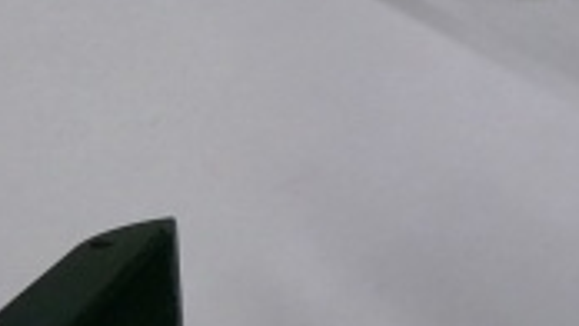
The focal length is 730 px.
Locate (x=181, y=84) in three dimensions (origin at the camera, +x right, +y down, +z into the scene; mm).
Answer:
(-30, -22, 214)

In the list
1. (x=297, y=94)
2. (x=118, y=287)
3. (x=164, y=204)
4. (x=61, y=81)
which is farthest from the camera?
(x=61, y=81)

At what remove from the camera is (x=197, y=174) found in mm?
188

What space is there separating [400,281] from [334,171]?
37 mm

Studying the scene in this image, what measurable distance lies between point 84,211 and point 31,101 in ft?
0.168

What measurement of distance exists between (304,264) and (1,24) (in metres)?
0.147

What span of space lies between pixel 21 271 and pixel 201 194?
0.145ft

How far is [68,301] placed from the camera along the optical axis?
76mm

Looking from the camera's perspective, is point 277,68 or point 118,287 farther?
point 277,68

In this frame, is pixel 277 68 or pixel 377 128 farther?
pixel 277 68

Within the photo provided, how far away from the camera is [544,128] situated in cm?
17.8

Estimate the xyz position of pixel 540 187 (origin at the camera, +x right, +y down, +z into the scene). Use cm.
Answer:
(5.9, 0.6, 16.5)

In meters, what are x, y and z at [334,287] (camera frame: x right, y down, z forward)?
(0.010, 0.027, 0.156)

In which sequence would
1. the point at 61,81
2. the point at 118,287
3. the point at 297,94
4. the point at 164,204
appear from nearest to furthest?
1. the point at 118,287
2. the point at 164,204
3. the point at 297,94
4. the point at 61,81

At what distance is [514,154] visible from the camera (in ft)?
0.571

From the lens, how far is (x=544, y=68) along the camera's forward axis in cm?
19.5

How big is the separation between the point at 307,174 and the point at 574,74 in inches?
3.08

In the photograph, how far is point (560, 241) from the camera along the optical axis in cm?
15.4

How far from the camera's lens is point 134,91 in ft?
0.709

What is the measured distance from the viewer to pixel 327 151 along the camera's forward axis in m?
0.186

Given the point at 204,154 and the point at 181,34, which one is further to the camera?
the point at 181,34

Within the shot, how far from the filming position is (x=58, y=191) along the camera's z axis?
0.631ft

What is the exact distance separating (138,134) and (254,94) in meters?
0.033
